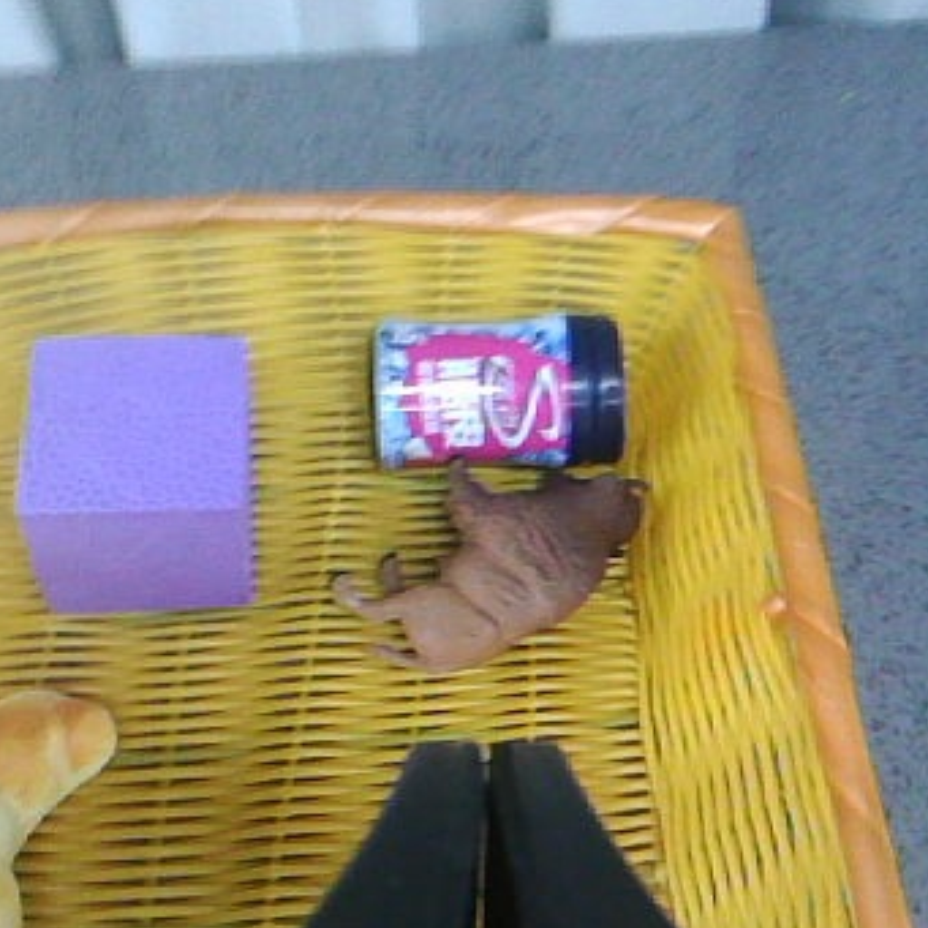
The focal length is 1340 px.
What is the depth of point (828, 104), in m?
0.57
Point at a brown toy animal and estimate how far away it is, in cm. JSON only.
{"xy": [532, 559], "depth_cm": 38.8}
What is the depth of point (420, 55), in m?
0.58
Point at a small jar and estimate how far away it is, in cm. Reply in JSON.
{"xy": [507, 390], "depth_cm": 41.0}
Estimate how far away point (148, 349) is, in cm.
39.0
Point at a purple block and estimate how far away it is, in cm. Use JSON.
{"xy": [131, 499], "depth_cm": 36.2}
